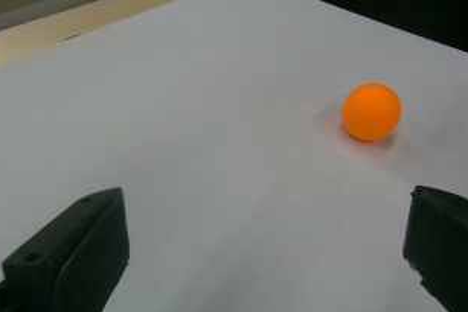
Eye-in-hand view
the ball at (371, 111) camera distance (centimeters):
22
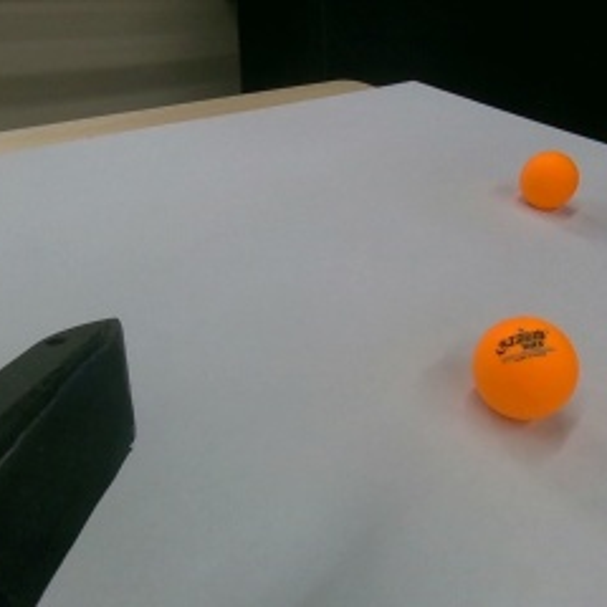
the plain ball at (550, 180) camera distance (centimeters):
37
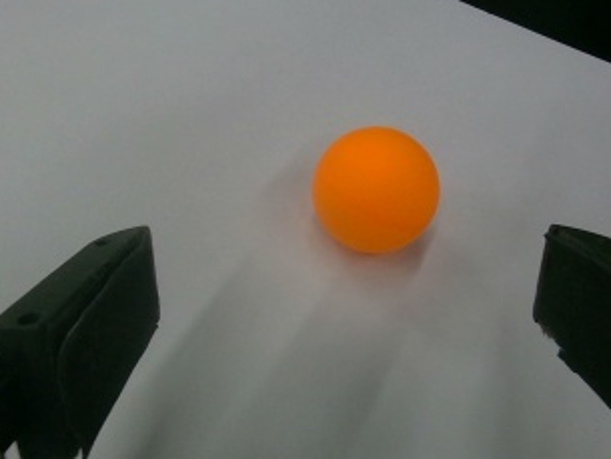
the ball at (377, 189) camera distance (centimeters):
12
